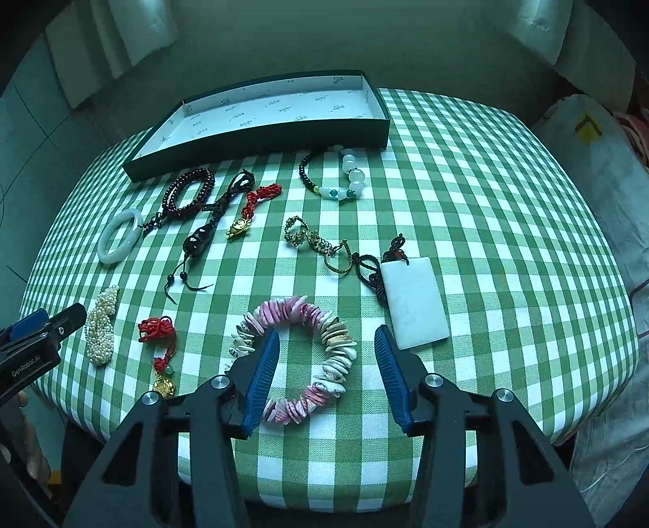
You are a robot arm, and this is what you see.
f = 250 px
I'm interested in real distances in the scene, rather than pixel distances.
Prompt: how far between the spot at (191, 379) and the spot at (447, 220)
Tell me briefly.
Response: Approximately 22 cm.

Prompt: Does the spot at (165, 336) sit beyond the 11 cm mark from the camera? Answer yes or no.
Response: yes

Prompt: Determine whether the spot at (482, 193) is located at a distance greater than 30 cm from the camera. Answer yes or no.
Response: no

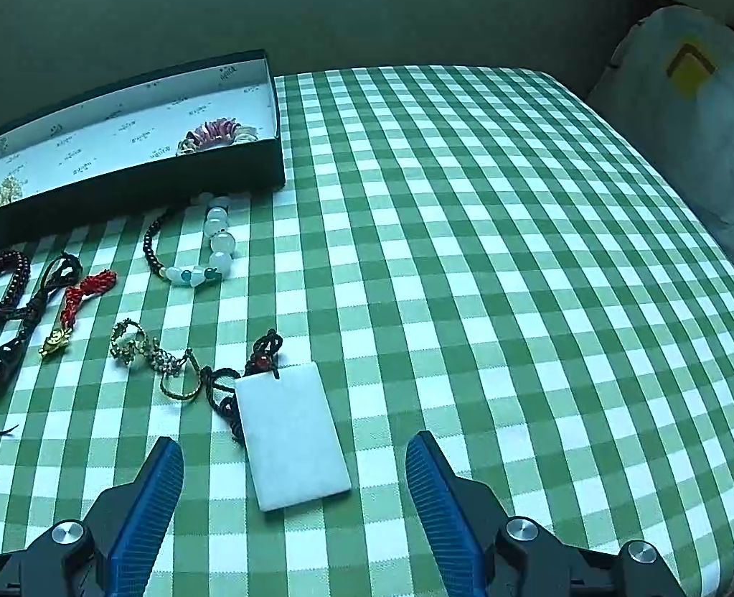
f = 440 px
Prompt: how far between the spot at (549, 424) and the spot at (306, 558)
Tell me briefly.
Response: Approximately 11 cm.

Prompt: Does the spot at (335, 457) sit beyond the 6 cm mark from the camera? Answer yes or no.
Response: yes

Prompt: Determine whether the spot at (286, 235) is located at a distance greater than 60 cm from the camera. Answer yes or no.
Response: no

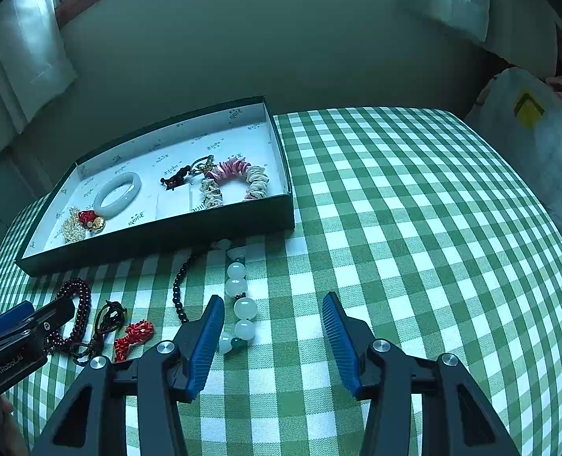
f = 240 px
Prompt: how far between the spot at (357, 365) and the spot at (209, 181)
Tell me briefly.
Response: Approximately 18 cm.

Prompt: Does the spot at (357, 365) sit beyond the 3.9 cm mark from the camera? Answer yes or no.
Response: yes

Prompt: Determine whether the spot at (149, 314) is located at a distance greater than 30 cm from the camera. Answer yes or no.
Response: no

